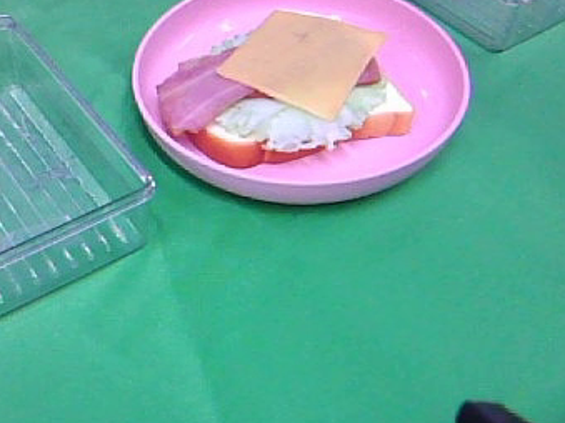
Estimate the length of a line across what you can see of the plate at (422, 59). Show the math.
Physical size ≈ 20.7 cm
Edge pixels: (134, 88), (469, 88)
Apparent size = 469 − 134 = 335 px
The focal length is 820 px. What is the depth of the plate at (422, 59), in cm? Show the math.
Distance = focal length × physical size ÷ apparent size = 820 × 20.7 ÷ 335 = 50.7 cm
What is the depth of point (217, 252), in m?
0.463
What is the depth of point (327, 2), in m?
0.582
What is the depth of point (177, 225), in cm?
47.7
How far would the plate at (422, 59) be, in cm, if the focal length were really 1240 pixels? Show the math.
Distance = focal length × physical size ÷ apparent size = 1240 × 20.7 ÷ 335 = 76.6 cm
